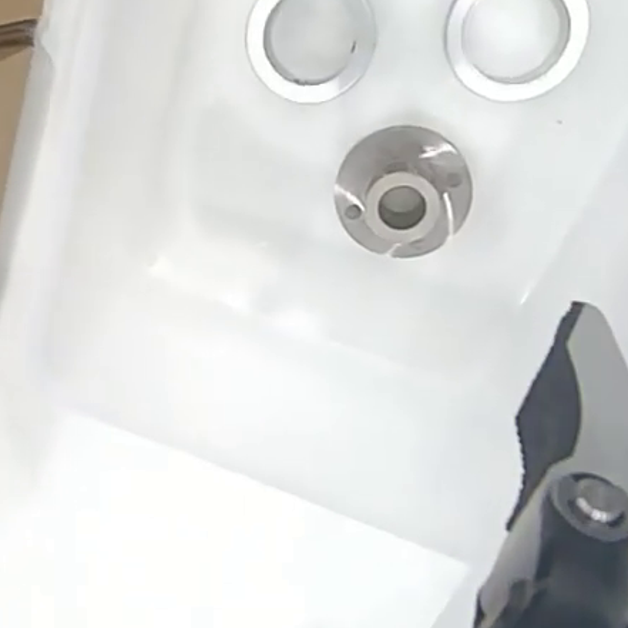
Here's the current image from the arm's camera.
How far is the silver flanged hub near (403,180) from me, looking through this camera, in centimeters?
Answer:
I'd say 26.5 cm.
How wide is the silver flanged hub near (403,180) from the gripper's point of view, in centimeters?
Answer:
Just about 5.5 cm.
